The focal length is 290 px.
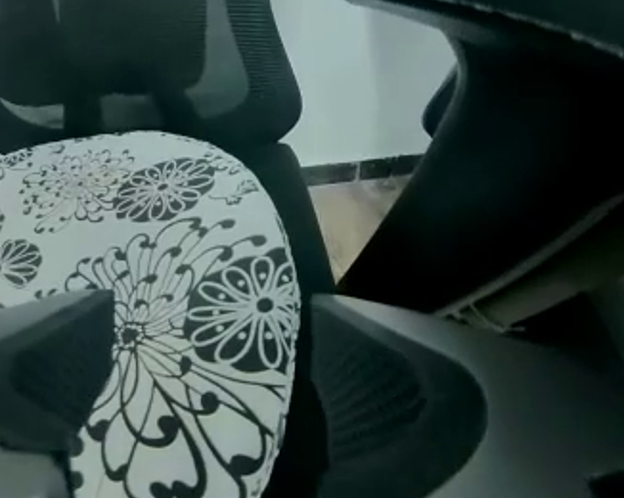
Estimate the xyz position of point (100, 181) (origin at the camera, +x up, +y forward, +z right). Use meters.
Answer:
(0.052, 0.204, -0.184)

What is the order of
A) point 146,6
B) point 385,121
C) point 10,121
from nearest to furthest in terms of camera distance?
point 146,6 < point 10,121 < point 385,121

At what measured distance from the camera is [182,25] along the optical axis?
0.20 m

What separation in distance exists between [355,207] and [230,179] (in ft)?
2.43

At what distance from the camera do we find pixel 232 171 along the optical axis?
19.6 centimetres

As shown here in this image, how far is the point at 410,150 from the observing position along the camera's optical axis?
0.87 metres

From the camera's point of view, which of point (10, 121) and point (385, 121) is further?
point (385, 121)

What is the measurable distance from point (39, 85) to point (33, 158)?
9.6 cm

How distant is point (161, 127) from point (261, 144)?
0.12 metres

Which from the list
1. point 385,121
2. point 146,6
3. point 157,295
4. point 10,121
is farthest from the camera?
point 385,121

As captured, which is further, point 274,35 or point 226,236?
point 274,35

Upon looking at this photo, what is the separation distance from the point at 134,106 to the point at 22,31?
17.1 centimetres

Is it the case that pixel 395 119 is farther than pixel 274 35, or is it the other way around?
pixel 395 119

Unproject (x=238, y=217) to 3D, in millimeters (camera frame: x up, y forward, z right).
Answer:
(18, 167, -42)

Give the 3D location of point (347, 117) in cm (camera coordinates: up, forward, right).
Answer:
(32.5, 71.1, 10.5)

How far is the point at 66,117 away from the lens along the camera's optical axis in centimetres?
23.6

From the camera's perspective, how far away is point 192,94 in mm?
251

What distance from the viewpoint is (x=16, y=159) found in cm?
19.8

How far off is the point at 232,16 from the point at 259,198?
18.4cm

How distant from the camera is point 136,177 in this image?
20.6cm

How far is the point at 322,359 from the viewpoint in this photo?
0.336 ft

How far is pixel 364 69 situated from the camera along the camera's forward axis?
2.009ft

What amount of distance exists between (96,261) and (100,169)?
11.6cm
